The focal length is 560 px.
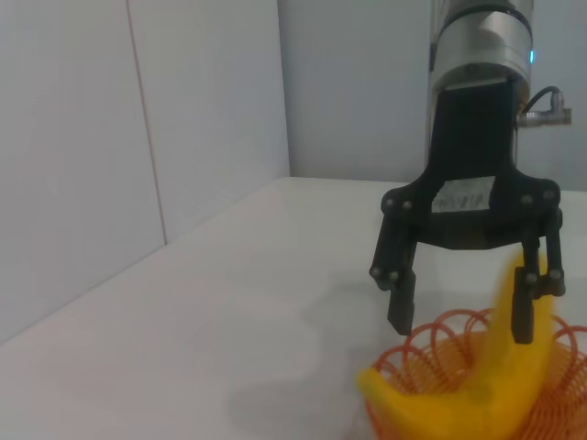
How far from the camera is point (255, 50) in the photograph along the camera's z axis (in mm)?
809

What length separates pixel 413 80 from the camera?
2.698 ft

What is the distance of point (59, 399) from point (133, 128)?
30.2 centimetres

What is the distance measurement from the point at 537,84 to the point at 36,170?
63.9cm

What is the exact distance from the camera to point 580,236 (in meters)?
0.614

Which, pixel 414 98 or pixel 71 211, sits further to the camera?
pixel 414 98

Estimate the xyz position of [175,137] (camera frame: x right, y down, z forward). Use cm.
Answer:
(-13.3, -10.2, 66.7)

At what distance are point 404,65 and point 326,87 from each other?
0.410 ft

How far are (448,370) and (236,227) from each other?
40.0 cm

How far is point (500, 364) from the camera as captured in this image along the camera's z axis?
32.6 cm

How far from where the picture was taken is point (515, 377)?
320mm

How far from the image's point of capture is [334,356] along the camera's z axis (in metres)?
0.430

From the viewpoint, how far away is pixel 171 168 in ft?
2.187

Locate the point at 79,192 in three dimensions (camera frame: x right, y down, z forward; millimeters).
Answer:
(-202, -29, 546)

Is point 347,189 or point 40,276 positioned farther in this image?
point 347,189

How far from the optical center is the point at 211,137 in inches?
28.87

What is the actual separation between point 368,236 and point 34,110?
37.5 centimetres

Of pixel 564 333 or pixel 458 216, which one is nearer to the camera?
pixel 458 216

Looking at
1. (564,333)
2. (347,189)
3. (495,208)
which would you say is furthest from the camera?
(347,189)

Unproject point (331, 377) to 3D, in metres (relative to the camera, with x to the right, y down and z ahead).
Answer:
(0.032, 0.112, 0.405)

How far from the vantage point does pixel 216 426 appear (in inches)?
14.35

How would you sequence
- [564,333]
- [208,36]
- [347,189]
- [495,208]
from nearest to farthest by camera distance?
[495,208] < [564,333] < [208,36] < [347,189]

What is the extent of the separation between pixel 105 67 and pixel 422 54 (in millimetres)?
456
